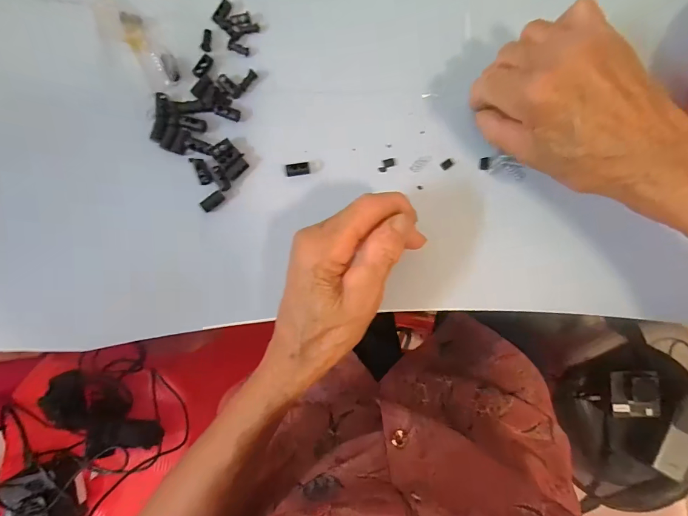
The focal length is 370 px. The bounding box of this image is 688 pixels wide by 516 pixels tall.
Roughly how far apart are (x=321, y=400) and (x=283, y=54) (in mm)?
331

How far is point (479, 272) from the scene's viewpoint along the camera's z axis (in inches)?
10.88

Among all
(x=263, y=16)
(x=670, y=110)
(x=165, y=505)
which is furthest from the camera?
(x=263, y=16)

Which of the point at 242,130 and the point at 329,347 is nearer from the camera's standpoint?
the point at 329,347

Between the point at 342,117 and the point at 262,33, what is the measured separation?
9.0 cm

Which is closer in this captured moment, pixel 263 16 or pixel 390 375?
pixel 263 16

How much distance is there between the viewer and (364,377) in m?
0.39

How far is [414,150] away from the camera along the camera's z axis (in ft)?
0.92

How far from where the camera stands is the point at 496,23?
0.928 feet

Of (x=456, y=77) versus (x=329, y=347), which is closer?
(x=329, y=347)

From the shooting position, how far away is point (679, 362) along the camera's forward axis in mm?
647

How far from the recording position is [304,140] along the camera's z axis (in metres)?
0.28

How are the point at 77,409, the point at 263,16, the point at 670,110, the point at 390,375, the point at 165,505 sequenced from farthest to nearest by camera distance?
1. the point at 77,409
2. the point at 390,375
3. the point at 263,16
4. the point at 165,505
5. the point at 670,110

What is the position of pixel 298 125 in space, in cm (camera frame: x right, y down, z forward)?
(-3.4, -10.0, 27.9)

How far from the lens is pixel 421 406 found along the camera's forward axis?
392 millimetres

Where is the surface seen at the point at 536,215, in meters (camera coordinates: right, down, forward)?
(0.143, -0.032, 0.274)

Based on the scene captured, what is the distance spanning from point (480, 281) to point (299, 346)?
0.15 m

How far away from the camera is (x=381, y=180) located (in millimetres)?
278

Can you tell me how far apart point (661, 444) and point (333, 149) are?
28.13 inches

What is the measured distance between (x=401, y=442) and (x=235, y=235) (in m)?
0.23

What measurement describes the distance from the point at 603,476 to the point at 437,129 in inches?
27.75

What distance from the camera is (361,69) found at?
0.951 feet

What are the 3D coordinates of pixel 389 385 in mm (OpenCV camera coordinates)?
(49, 136, 393)
